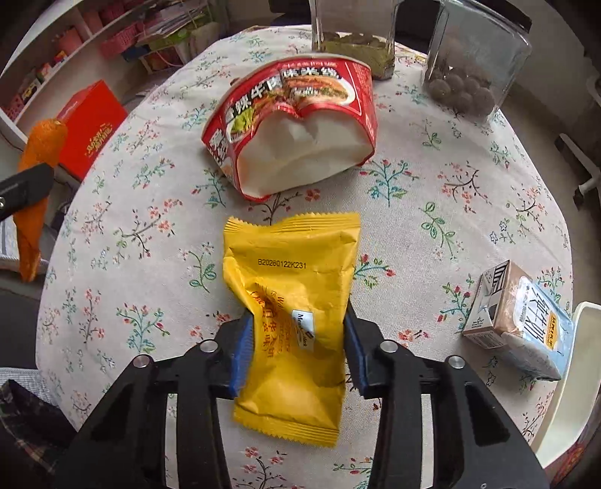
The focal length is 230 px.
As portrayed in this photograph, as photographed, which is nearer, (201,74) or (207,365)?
(207,365)

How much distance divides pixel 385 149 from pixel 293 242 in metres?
0.115

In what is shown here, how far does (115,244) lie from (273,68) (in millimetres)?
196

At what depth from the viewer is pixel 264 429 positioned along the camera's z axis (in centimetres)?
8.7

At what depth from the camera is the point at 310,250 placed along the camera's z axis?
4.40 inches

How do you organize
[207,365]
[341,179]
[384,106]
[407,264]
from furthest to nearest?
[384,106] > [341,179] > [407,264] > [207,365]

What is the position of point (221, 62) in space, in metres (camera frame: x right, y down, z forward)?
(-0.111, -0.255, 0.238)

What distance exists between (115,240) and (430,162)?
11.09 inches

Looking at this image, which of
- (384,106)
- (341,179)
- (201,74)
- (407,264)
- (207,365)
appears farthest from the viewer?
(201,74)

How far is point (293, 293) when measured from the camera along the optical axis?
0.107m

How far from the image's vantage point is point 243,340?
86 mm

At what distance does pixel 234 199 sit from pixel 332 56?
13.3 centimetres

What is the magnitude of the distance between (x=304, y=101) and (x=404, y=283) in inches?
4.70

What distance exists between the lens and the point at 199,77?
234 millimetres

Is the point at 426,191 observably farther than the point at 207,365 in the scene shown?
Yes

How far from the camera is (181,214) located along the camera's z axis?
163 millimetres

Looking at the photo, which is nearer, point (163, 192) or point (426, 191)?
point (426, 191)

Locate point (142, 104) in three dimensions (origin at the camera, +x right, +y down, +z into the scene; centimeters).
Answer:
(-23.8, -21.2, 24.3)

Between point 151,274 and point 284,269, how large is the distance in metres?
0.112

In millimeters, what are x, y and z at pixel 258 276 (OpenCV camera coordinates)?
(-21, 16, 114)

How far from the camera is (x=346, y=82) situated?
117mm

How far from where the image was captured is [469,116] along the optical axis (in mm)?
173

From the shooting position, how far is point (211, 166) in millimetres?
174
